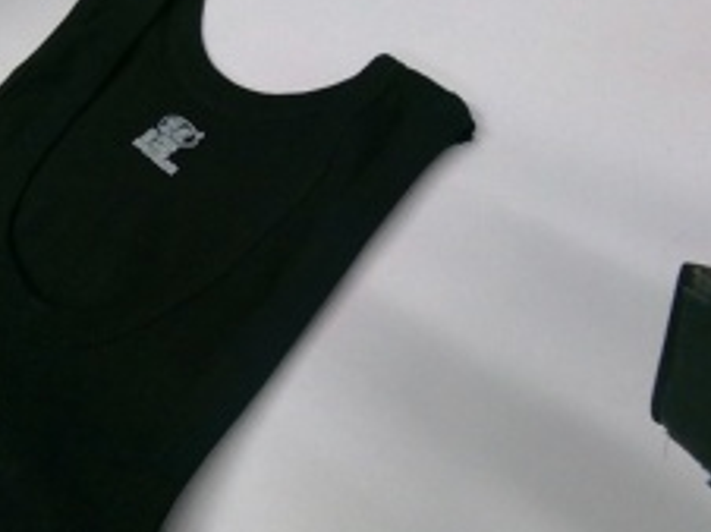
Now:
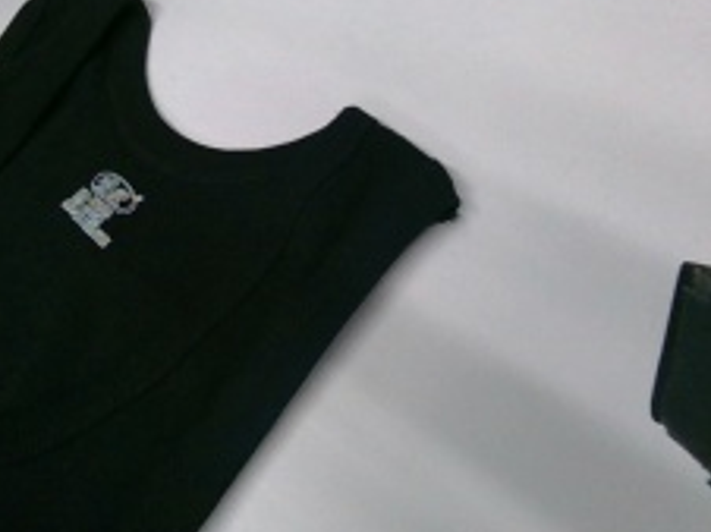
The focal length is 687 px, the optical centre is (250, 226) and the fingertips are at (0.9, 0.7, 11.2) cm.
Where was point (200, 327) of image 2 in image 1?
[258, 231]
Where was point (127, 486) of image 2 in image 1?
[201, 355]
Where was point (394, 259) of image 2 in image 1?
[421, 171]
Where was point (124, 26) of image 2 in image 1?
out of view
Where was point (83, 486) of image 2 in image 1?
[163, 357]
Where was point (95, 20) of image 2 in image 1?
out of view
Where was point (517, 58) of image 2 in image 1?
[522, 14]
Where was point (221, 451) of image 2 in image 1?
[280, 324]
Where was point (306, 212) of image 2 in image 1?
[346, 138]
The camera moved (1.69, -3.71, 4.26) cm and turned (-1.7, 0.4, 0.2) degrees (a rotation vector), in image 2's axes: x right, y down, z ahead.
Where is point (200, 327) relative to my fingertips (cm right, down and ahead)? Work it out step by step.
In image 1: (258, 231)
Lens distortion: small
Without the rotation = (258, 231) rotated by (1.7, -0.4, -0.2) degrees = (253, 211)
Parallax in y = 211 - 327 = -116 px
Pixels from centre = 211 - 226 = -15 px
Depth = (focal length * move down - pixels from centre * move ahead) / parallax = (687 * (-3.71) - (-15) * 4.26) / (-116) = (-2548.77 - (-63.9)) / (-116) = -2484.87 / (-116) = 21.4 cm
Right of the camera = (x - centre x) * depth / focal length = (200 - 250) * 21.4 / 687 = -1.6 cm
Down from the camera = (y - centre y) * depth / focal length = (327 - 226) * 21.4 / 687 = 3.1 cm
Offset = (right, down, depth) - fingertips = (-1.6, 3.1, 21.4) - (0.9, 0.7, 11.2) = (-2.5, 2.4, 10.2) cm
If I closed now, would that point be between the fingertips? no
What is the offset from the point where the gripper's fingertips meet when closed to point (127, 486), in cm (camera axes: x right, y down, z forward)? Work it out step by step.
In image 1: (201, 355)
Lens distortion: small
Without the rotation = (201, 355) rotated by (1.7, -0.4, -0.2) degrees = (197, 334)
Parallax in y = 334 - 486 = -152 px
Pixels from centre = 334 - 226 = 108 px
Depth = (focal length * move down - pixels from centre * move ahead) / parallax = (687 * (-3.71) - 108 * 4.26) / (-152) = (-2548.77 - 460.08) / (-152) = -3008.85 / (-152) = 19.8 cm
Right of the camera = (x - centre x) * depth / focal length = (127 - 250) * 19.8 / 687 = -3.5 cm
Down from the camera = (y - centre y) * depth / focal length = (486 - 226) * 19.8 / 687 = 7.5 cm
Offset = (right, down, depth) - fingertips = (-3.5, 7.5, 19.8) - (0.9, 0.7, 11.2) = (-4.4, 6.8, 8.6) cm
If I closed now, would that point be between the fingertips? no
